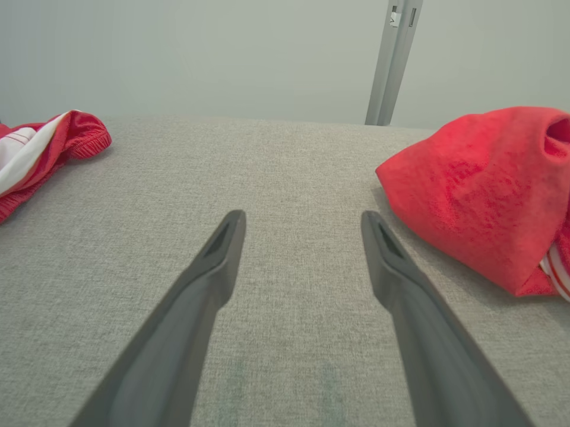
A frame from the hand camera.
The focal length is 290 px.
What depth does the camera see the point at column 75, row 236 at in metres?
I'd say 0.21 m.
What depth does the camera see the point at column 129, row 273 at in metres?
I'd say 0.19 m.
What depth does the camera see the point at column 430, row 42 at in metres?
I'd say 0.57 m.
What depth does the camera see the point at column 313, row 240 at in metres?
I'd say 0.21 m.
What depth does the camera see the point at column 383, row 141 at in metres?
I'd say 0.33 m.
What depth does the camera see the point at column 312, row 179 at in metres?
I'd say 0.27 m.
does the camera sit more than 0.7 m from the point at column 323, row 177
No.
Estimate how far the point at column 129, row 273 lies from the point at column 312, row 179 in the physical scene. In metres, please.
I'd say 0.16 m.
